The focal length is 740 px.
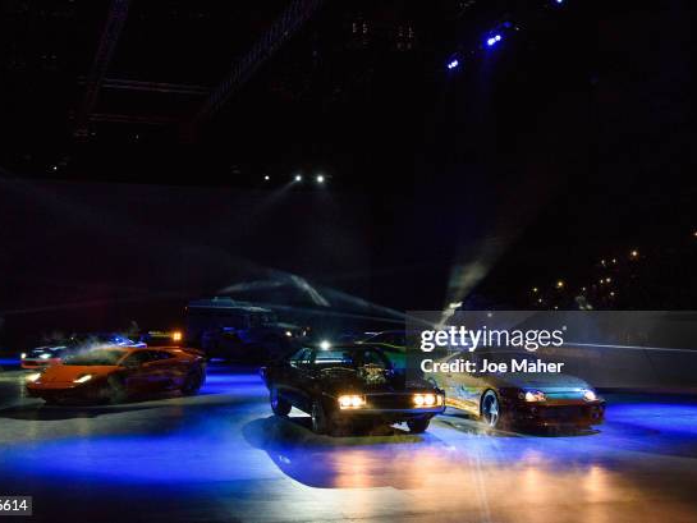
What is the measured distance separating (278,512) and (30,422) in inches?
276

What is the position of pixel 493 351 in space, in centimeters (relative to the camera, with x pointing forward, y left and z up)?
(1314, -256, -159)

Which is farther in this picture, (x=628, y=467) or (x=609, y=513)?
(x=628, y=467)

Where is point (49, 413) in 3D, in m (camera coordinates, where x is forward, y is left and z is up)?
(13.11, 5.35, -2.72)

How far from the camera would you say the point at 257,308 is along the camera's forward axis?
30437 mm

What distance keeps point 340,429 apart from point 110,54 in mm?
10497

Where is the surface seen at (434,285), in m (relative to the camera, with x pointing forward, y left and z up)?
(32.64, -3.78, -1.07)

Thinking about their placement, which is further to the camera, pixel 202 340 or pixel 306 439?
pixel 202 340

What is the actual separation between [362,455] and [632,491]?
335 cm

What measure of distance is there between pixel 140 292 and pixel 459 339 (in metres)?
16.5

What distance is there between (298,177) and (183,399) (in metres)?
16.8

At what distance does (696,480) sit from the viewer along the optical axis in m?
8.41

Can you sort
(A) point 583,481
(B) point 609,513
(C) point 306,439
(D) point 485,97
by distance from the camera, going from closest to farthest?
(B) point 609,513 < (A) point 583,481 < (C) point 306,439 < (D) point 485,97

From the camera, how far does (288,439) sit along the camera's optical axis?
10.8 m

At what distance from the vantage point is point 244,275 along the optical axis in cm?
3314

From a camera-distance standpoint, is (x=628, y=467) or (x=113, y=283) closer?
(x=628, y=467)

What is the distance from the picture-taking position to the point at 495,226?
29.4 m

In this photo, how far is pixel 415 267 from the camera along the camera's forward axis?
3297 centimetres

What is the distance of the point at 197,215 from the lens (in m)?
32.4

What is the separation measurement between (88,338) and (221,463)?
15686 mm

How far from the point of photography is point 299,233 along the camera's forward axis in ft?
111

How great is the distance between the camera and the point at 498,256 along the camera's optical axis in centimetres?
3096

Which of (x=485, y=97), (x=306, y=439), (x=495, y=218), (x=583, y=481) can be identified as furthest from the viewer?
(x=495, y=218)
